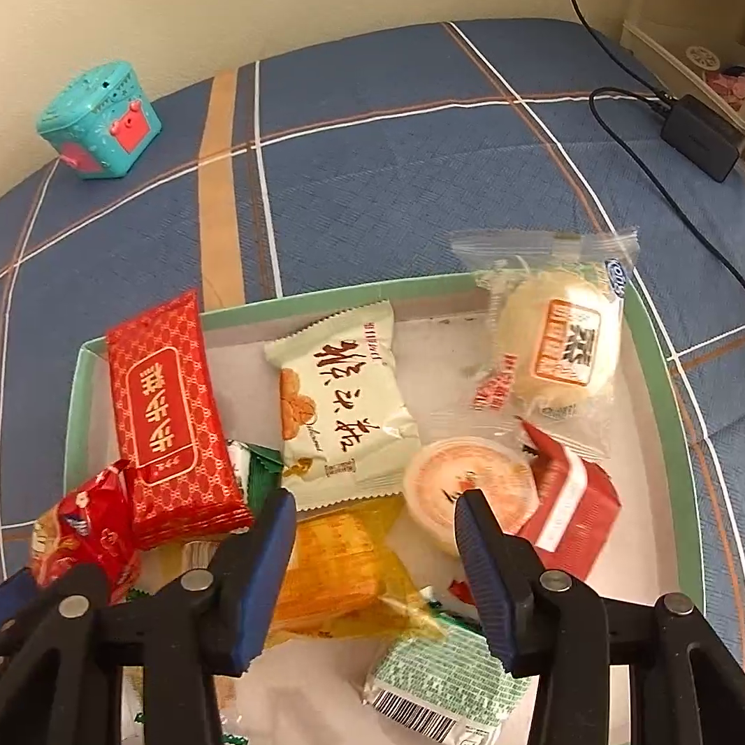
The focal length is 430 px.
Q: Tell me which of the orange packet at (x=336, y=565) and the long red packet at (x=175, y=411) is more distant from the lens. Use a full sentence.
A: In this photo, of the orange packet at (x=336, y=565) and the long red packet at (x=175, y=411), the more distant one is the long red packet.
Q: Now find how far the long red packet at (x=175, y=411) is from the black charger at (x=699, y=135). Use a full sentence.
A: The distance from the black charger at (x=699, y=135) to the long red packet at (x=175, y=411) is 39.2 centimetres.
Q: narrower than 10 centimetres, the white packet at (x=343, y=397)?
A: Yes
Q: Guess how far the green-rimmed white tray at (x=659, y=383) is from the lens. Use a full sentence.
A: The camera sees the green-rimmed white tray at (x=659, y=383) at a depth of 16.4 centimetres.
Q: real length of the white packet at (x=343, y=397)? Use a full sentence.
A: From one end to the other, the white packet at (x=343, y=397) is roughly 7.9 centimetres.
